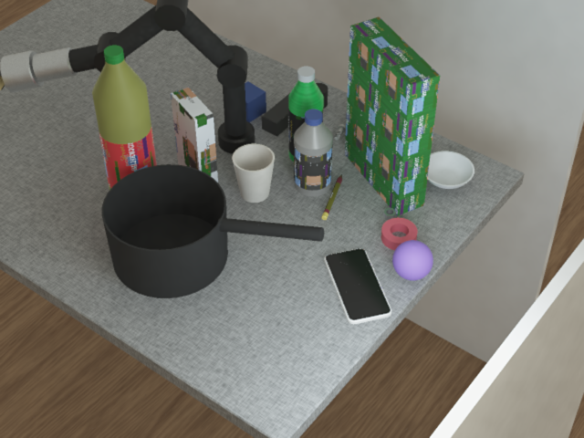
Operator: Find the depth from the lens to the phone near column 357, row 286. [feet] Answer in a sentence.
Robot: The phone near column 357, row 286 appears at a camera distance of 5.4 feet.
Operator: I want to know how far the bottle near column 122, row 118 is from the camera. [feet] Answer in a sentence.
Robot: The distance from the camera to the bottle near column 122, row 118 comes out to 5.4 feet.
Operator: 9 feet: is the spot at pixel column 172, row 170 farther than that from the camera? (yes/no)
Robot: no
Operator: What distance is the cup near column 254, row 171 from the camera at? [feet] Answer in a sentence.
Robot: Relative to the camera, the cup near column 254, row 171 sits at a depth of 5.7 feet.
